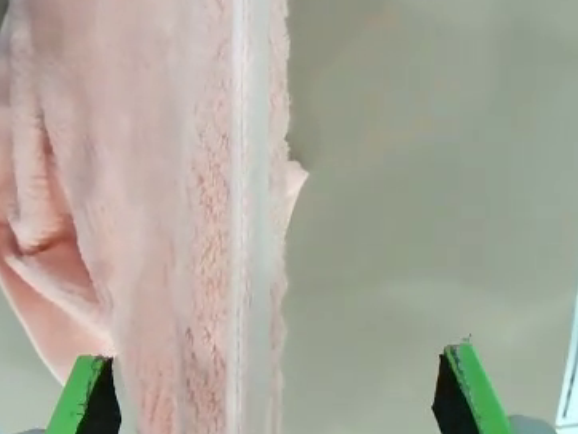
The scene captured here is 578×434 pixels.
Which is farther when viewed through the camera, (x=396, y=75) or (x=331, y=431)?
(x=331, y=431)

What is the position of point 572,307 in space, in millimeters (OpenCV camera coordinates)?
(271, 87, 504)

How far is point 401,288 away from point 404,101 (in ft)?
0.53

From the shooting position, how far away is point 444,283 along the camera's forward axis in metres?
0.50

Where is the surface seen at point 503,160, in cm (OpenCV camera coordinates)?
(18.6, -4.8, 47.6)

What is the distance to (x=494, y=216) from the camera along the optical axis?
487 millimetres

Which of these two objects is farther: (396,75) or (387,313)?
(387,313)

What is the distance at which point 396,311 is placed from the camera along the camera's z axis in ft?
1.66

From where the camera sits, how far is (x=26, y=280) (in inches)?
18.87

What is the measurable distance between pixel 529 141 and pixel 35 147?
43.2cm

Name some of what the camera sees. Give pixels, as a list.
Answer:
- towel [187, 130]

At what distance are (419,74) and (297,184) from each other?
5.38 inches

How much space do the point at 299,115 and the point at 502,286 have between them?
239mm

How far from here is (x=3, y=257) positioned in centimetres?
48.0

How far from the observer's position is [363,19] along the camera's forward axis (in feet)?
1.48

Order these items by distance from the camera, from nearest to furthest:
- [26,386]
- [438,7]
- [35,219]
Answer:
1. [438,7]
2. [35,219]
3. [26,386]

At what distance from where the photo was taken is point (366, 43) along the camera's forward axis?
45.6 cm

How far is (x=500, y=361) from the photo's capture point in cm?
51.8
